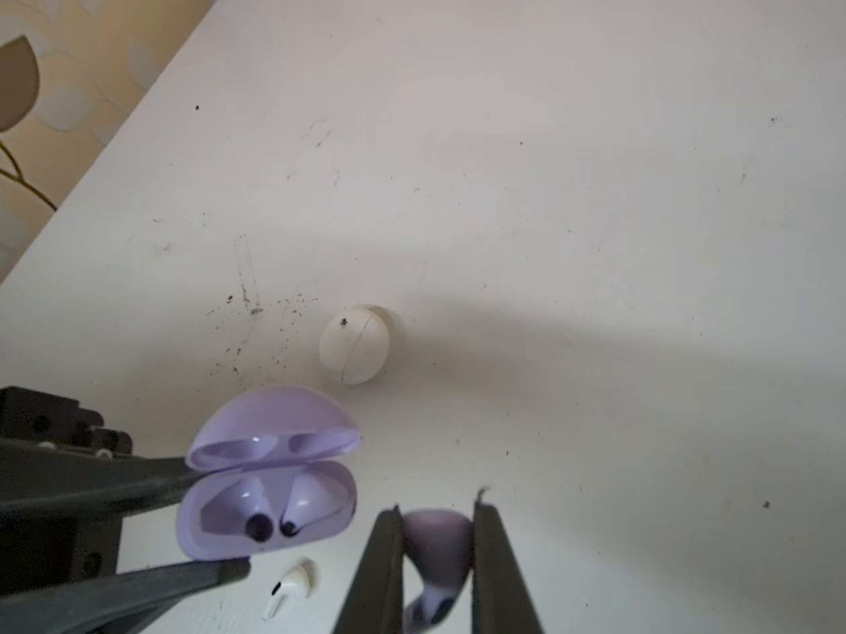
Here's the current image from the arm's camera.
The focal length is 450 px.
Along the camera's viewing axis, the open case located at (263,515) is 12.5 centimeters out.
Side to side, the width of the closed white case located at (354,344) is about 4.8 centimeters.
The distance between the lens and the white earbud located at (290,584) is 25.0 centimeters.
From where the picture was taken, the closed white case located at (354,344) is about 29.9 centimeters away.
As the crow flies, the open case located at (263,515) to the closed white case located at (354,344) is 17.5 centimeters.
